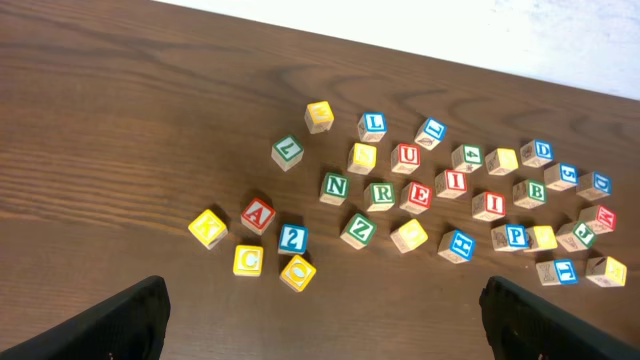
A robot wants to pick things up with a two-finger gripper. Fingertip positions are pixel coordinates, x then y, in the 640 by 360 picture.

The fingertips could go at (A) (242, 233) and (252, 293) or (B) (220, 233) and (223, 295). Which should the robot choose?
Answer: A

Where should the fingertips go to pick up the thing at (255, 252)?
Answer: [[227, 261], [271, 263]]

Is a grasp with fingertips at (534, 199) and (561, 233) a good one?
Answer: No

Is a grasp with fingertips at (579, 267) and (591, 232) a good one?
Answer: No

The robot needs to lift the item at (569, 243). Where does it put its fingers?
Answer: [[554, 221], [583, 256]]

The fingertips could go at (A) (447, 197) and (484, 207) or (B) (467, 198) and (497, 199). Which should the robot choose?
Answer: B

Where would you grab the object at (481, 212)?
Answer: [[461, 212], [507, 217]]

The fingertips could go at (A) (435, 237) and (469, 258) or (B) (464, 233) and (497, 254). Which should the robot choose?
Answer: A

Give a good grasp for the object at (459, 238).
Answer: [[431, 235], [474, 257]]

